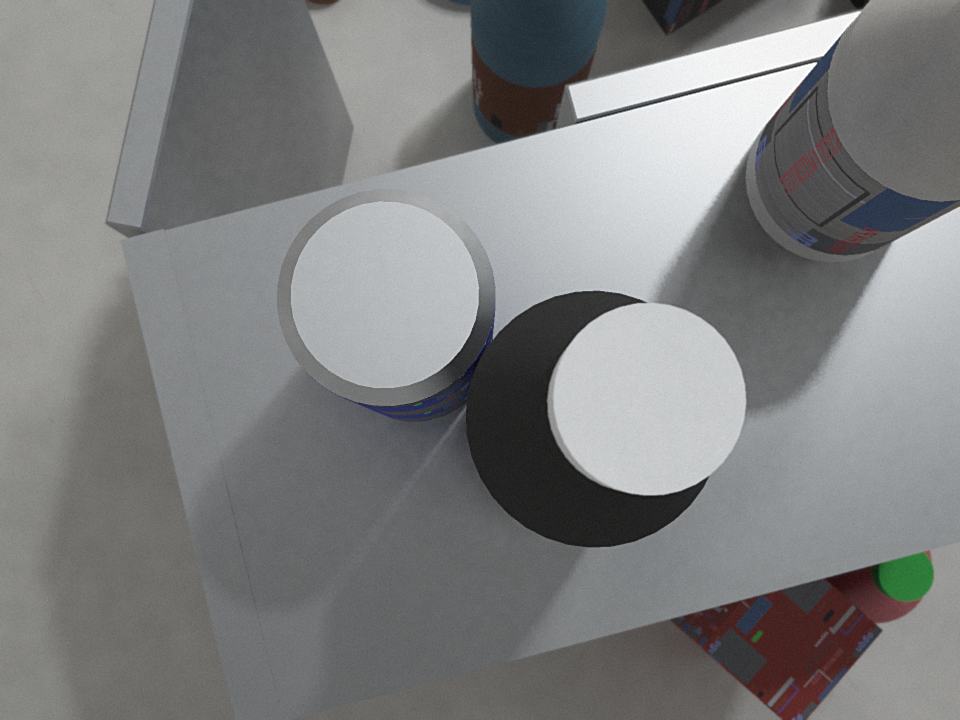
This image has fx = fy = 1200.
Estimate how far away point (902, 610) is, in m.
0.689
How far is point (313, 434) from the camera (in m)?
0.417
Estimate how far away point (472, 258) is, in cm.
28.7
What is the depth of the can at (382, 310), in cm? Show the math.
True span ≈ 5.2 cm
Opposite edges: (346, 398), (430, 198)
Span in the image = √((430 − 346)² + (398 − 198)²) = 217 px
Depth = focal length × true span / span in the image = 1200 × 5.2 / 217 = 28.8 cm
